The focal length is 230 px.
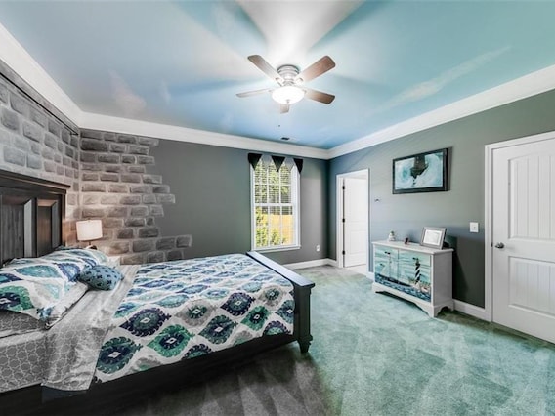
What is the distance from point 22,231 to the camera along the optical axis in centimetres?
204

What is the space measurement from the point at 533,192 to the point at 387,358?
2246 mm

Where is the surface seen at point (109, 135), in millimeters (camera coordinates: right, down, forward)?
(-2451, -1064, 3465)

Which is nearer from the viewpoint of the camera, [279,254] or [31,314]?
[31,314]

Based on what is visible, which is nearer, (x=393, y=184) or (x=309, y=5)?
(x=309, y=5)

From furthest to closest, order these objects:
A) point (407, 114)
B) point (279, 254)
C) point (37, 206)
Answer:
point (279, 254), point (407, 114), point (37, 206)

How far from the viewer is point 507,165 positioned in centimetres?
254

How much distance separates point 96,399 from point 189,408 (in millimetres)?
575

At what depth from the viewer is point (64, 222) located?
2836 millimetres

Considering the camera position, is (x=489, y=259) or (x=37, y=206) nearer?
(x=37, y=206)

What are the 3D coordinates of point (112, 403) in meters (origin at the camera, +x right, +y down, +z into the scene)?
(-1.10, 1.32, 1.59)

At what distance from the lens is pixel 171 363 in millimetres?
1649

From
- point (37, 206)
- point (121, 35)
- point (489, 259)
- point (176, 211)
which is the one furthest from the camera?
point (176, 211)

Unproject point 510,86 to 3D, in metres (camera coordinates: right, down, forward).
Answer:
(2.48, -1.29, 2.45)

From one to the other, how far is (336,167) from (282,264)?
2393 mm

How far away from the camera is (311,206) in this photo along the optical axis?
5158 millimetres

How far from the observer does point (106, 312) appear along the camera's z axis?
5.31ft

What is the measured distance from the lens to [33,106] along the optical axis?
7.29 feet

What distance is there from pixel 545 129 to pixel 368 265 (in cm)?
293

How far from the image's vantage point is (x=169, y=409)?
1.55 m

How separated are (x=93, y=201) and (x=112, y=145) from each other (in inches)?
33.7

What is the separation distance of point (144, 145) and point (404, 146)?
4.07 meters

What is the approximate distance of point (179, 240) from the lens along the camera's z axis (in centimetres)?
391
